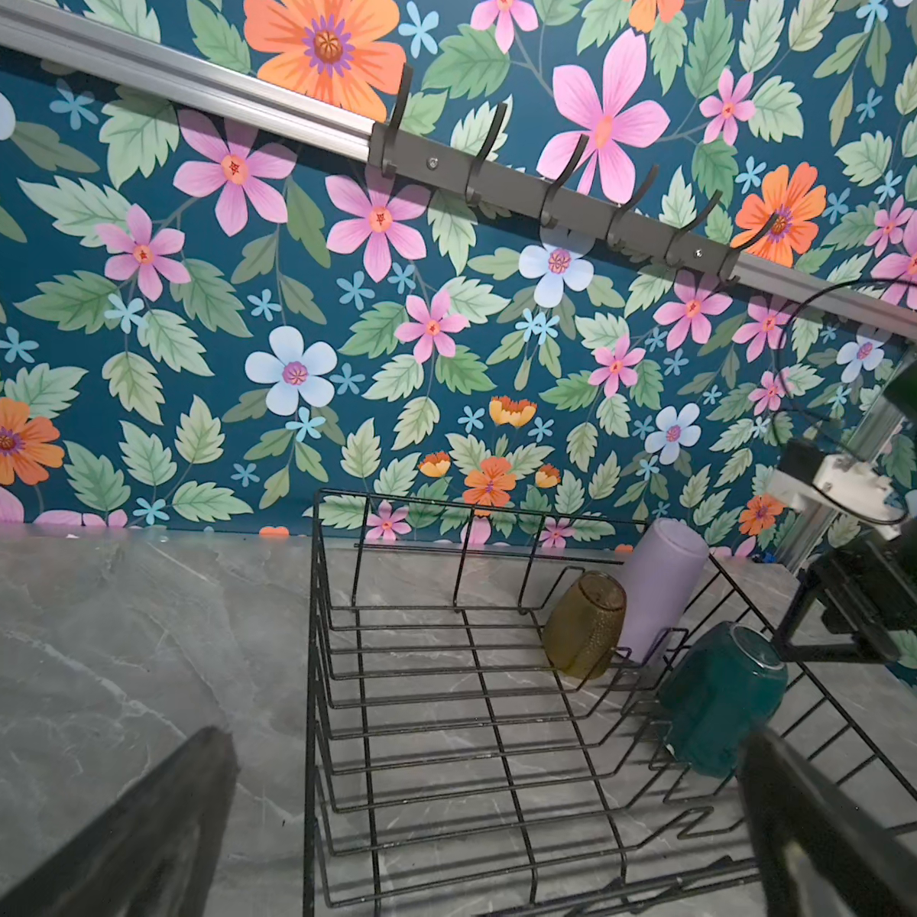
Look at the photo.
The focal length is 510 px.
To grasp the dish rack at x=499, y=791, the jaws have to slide right.
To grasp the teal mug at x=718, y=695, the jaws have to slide right.
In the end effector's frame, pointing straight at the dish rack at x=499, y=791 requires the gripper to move down.
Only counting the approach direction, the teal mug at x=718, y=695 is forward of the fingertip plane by 241 mm.
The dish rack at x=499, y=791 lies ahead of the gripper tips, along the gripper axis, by 199 mm.
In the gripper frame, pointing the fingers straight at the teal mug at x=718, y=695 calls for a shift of 199 mm to the right and 271 mm down.
